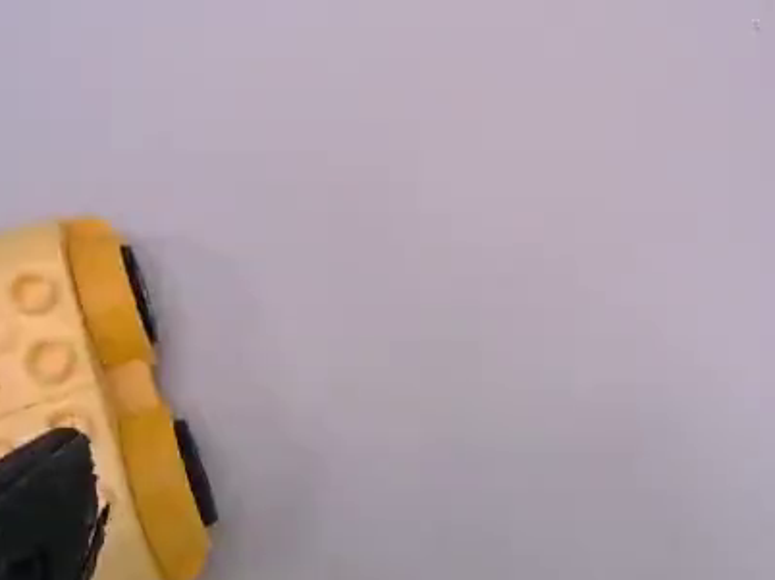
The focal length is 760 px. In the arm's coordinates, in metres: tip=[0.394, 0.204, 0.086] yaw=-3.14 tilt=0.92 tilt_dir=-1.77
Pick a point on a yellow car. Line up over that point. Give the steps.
Yellow car: pixel (8, 336)
Spot straight below the gripper: (346, 509)
Gap right in the picture: about -0.081 m
Gap up in the picture: about 0.032 m
Picture right, in the arm's axes = (cos(yaw), sin(yaw)) = (cos(-3.14), sin(-3.14)) = (-1.000, -0.002)
Picture up, in the arm's axes = (-sin(yaw), cos(yaw)) = (0.002, -1.000)
Move = gap right * picture right + gap up * picture up = -0.081 * (-1.000, -0.002) + 0.032 * (0.002, -1.000) = (0.081, -0.032) m
Goal = tip + move = (0.394, 0.204) + (0.081, -0.032) = (0.475, 0.172) m
Distance to move = sqrt(0.081^2 + (-0.032)^2) = 0.087 m
Lined up already (within 0.02 m)? 0.087 >= 0.02, so no
